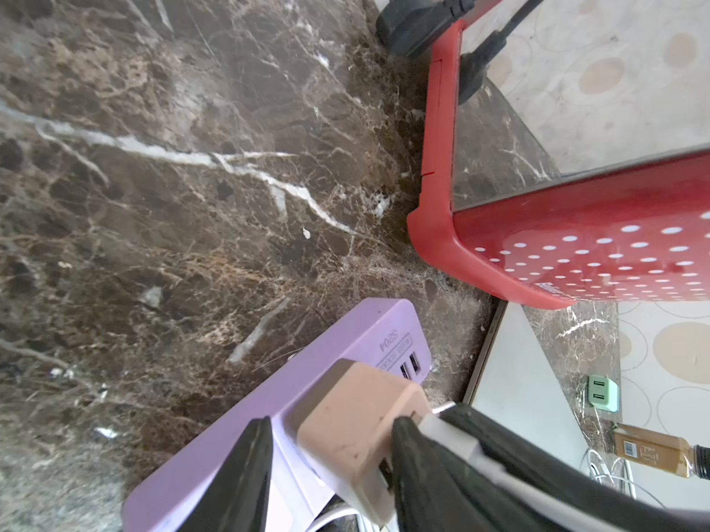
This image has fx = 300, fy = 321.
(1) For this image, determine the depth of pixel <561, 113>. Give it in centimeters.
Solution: about 38.3 cm
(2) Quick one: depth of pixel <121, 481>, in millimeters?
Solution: about 107 mm
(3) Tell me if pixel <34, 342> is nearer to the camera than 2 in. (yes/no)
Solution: no
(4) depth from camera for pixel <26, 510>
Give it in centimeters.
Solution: about 8.9 cm
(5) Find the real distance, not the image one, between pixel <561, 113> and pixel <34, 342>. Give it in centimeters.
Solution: about 50.0 cm
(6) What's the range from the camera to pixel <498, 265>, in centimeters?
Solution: about 22.8 cm
